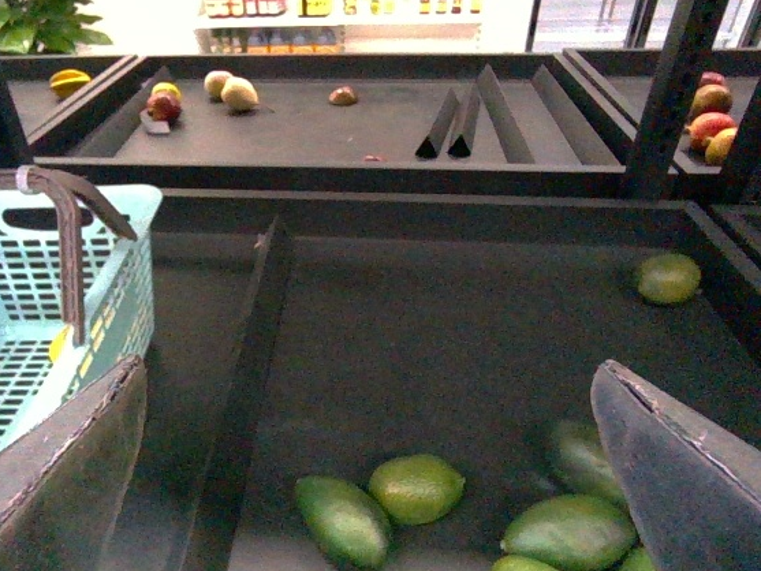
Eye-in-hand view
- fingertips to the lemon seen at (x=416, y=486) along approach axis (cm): 23
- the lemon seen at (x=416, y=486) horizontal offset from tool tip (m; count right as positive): 0.07
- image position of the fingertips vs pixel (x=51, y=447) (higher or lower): higher
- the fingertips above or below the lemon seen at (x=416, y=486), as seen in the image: above
